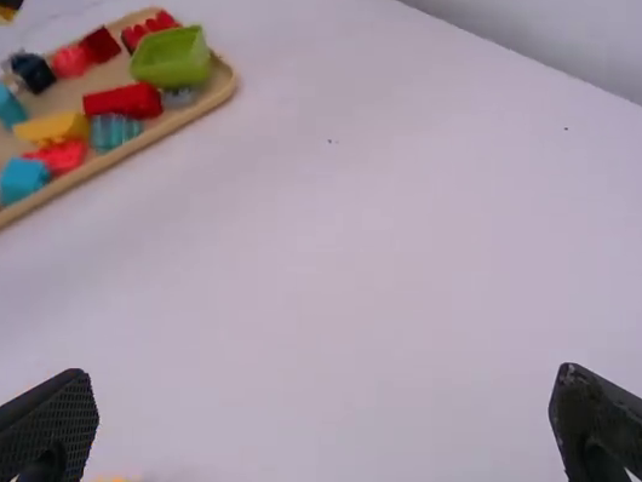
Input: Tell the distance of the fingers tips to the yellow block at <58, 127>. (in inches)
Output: 16.9
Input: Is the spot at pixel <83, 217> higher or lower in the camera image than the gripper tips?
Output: higher
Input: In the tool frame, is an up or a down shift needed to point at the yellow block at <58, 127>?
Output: down
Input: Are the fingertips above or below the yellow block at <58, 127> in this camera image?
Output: below
